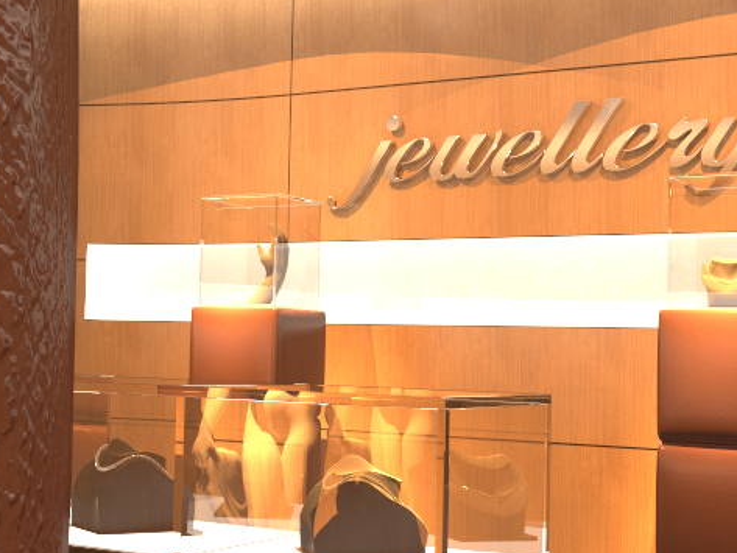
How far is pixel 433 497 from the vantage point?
8.86 ft

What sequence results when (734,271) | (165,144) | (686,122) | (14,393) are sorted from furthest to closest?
(165,144) → (686,122) → (734,271) → (14,393)

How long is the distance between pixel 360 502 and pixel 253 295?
3.37 meters

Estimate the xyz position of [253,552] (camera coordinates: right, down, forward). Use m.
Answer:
(-0.24, 0.58, 2.87)

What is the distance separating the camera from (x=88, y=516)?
121 inches

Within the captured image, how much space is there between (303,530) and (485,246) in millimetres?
3743

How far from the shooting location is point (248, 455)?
2.89 meters

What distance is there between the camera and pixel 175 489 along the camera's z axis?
297cm

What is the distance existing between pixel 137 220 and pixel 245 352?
1495 mm

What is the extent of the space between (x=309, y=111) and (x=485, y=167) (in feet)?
3.24

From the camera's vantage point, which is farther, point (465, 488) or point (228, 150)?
point (228, 150)

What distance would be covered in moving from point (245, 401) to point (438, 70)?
3.94 metres

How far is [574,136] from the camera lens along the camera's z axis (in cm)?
629

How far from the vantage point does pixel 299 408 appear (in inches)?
112

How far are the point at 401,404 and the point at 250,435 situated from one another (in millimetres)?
355

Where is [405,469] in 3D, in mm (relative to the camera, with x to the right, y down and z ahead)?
(71, 378, 2731)

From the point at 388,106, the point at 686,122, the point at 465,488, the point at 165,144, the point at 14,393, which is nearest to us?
the point at 14,393

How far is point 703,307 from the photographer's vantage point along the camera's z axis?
5219mm

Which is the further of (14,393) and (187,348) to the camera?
(187,348)

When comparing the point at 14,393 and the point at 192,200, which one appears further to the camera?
the point at 192,200

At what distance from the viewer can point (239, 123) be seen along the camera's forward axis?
7071 mm

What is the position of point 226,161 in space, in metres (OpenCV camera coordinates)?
(-0.73, -0.59, 7.09)

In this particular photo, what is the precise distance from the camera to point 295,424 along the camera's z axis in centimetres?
285
